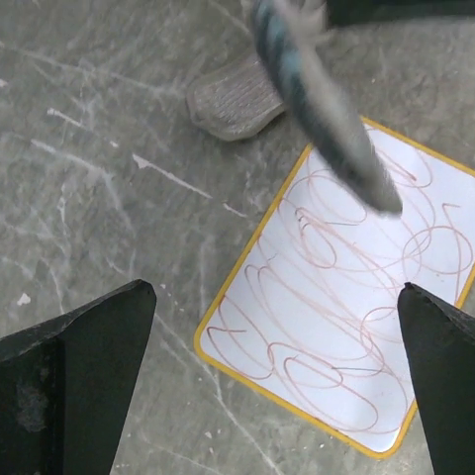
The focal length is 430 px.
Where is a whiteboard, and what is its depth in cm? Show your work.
Location: (299, 331)
Endpoints: (287, 408), (424, 147)
Size in pixels = √((424 − 287)² + (408 − 147)²) = 295 px
Actual size ≈ 29.8 cm
Distance = focal length × actual size ÷ size in pixels = 430 × 29.8 ÷ 295 = 43.4 cm
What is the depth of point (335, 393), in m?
0.39
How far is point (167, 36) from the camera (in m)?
0.50
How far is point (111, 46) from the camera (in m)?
0.49
